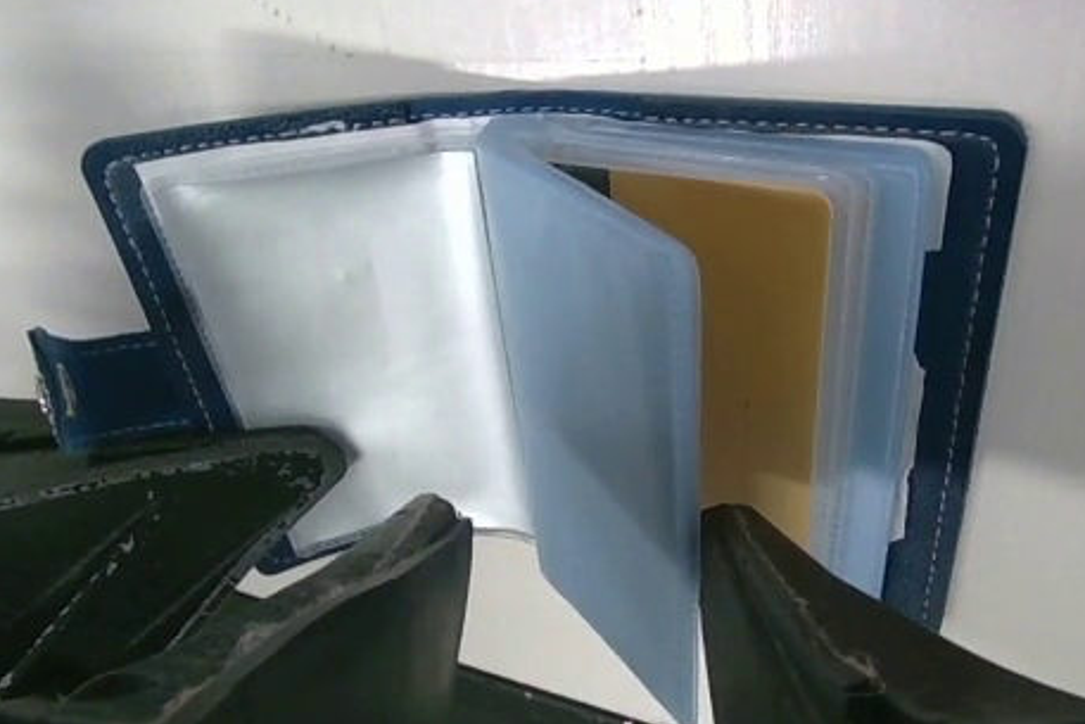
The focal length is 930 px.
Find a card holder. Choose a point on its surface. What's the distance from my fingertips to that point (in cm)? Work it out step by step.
Where the fingertips would meet: pixel (581, 524), depth ≈ 14.9 cm
Card holder: pixel (414, 278), depth ≈ 16.9 cm
Forward = object depth − fingertip depth = 16.9 − 14.9 = 2.0 cm
Right of the fingertips ≈ -3.1 cm
Down from the fingertips ≈ -4.2 cm
Straight-line distance = √(forward² + right² + down²) = √(2.0² + (-3.1)² + (-4.2)²) = 5.6 cm
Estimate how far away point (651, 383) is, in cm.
13.1
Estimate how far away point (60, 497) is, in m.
0.164
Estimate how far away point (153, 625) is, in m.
0.183
